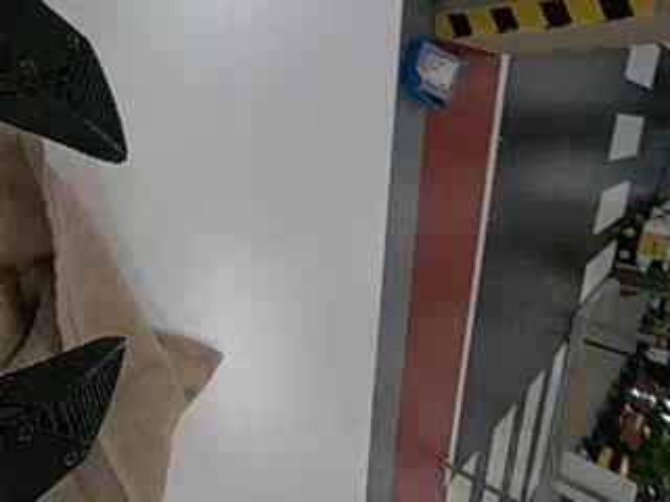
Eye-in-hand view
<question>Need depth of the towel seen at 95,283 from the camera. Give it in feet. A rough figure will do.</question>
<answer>1 ft</answer>
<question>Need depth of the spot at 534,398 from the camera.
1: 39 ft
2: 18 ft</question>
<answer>2</answer>
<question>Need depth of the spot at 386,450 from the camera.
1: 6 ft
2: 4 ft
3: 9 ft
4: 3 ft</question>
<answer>3</answer>
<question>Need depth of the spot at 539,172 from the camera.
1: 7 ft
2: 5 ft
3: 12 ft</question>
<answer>3</answer>
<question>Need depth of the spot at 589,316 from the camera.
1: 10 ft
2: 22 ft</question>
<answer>2</answer>
